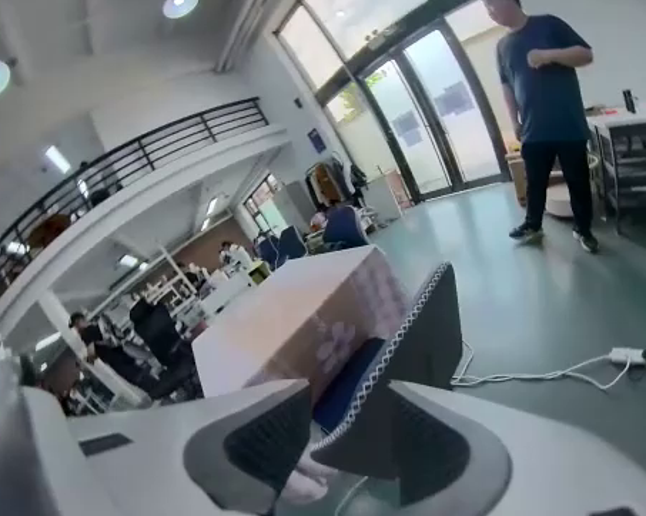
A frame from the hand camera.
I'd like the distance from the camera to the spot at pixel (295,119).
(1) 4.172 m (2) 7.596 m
(1) 4.172 m
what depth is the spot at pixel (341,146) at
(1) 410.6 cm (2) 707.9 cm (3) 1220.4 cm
(1) 410.6 cm
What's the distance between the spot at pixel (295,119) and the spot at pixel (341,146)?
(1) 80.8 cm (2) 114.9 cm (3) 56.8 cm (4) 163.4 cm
(2) 114.9 cm
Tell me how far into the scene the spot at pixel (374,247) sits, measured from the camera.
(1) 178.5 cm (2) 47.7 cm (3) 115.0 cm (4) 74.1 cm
(4) 74.1 cm
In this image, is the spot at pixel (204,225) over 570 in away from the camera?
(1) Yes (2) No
(2) No
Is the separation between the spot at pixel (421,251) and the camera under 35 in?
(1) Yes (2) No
(2) No
